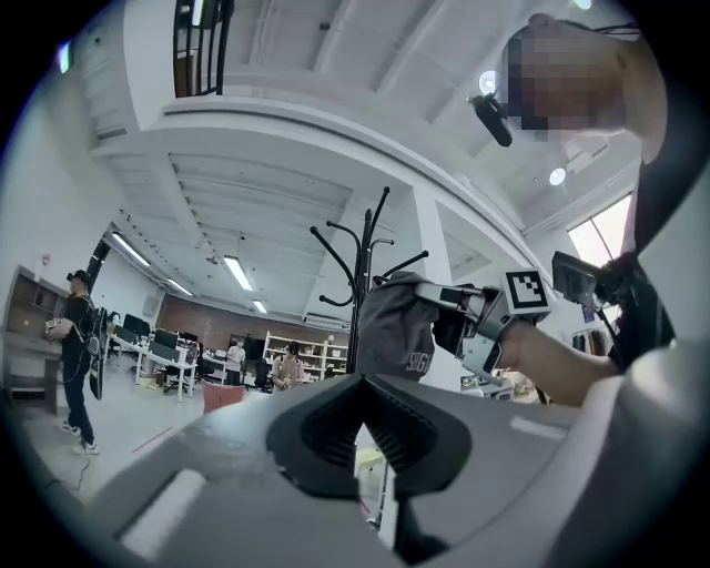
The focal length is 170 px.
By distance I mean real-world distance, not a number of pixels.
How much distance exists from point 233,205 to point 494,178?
5055mm

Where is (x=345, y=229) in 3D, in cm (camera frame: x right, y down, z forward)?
(-4.8, -21.7, 61.0)

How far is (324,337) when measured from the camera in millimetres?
4545

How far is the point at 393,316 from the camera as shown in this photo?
0.767 feet

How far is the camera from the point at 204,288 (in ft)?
11.910

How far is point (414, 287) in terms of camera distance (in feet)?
0.867

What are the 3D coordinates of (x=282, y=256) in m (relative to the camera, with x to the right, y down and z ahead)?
(-1.157, -0.456, 2.398)

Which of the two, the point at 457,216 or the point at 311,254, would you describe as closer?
the point at 457,216

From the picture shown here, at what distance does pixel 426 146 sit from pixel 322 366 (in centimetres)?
549.1

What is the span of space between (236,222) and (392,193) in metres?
1.868

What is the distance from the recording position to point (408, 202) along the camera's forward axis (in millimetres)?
1078

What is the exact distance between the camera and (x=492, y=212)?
58.27 inches

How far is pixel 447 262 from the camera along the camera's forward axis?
2.956ft

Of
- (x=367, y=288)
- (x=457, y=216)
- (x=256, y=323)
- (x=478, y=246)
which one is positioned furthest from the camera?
(x=256, y=323)

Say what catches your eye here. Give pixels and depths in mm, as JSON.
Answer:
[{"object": "pole", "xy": [358, 256], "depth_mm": 551}, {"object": "cap", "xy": [394, 327], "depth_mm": 224}]

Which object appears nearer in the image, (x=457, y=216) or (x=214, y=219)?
(x=457, y=216)

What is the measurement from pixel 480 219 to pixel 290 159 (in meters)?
1.821

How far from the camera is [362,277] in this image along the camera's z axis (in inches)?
19.85
